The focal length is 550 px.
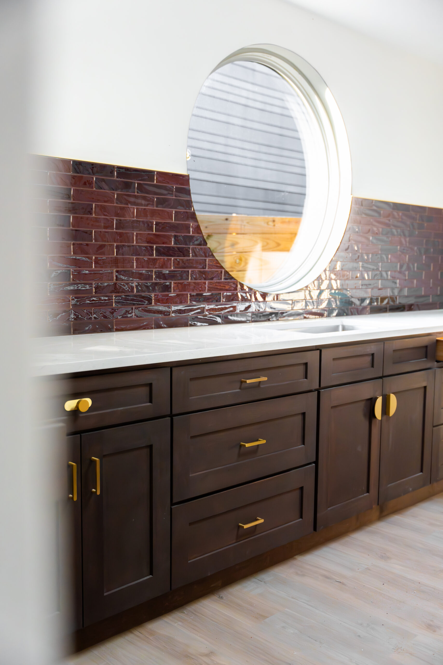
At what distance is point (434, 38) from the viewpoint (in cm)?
301

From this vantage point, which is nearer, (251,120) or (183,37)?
(183,37)

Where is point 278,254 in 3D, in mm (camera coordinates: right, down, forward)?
(330, -450, 3211)

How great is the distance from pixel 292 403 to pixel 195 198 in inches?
45.9

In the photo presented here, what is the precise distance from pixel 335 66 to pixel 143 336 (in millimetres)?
1991

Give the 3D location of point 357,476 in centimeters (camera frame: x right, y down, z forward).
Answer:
(60, 64, 246)

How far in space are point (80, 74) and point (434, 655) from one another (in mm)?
2309

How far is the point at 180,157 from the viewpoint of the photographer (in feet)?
7.91

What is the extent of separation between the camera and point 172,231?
2406 millimetres

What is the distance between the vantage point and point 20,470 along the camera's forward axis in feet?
0.67

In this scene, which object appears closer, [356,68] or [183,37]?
[183,37]

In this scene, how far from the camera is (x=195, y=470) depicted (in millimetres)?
1852

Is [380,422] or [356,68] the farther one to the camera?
[356,68]

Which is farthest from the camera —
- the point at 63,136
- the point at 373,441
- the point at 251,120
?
the point at 251,120

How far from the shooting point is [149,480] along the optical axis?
1723 millimetres

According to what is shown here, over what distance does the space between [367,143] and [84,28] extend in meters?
1.84

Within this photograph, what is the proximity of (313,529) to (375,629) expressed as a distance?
50cm

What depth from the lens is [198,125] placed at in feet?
8.90

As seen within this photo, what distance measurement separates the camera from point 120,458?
5.40 ft

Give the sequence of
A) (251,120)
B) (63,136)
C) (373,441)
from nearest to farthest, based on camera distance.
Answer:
(63,136)
(373,441)
(251,120)

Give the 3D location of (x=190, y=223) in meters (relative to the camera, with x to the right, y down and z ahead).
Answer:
(-0.14, -0.49, 2.47)

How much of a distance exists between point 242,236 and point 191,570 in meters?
1.74

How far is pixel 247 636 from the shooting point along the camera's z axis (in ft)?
5.82
